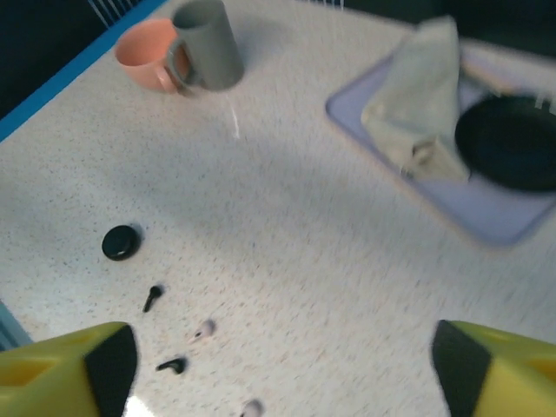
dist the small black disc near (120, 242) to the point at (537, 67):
62.1 cm.
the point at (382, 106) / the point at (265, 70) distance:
22.4 cm.
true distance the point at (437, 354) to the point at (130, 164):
52.7 cm.
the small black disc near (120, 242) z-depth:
44.1 cm.
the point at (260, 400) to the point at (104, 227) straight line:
31.6 cm.
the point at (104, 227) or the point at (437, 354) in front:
The point at (437, 354).
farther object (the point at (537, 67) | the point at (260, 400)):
The point at (537, 67).
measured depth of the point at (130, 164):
52.7 cm.
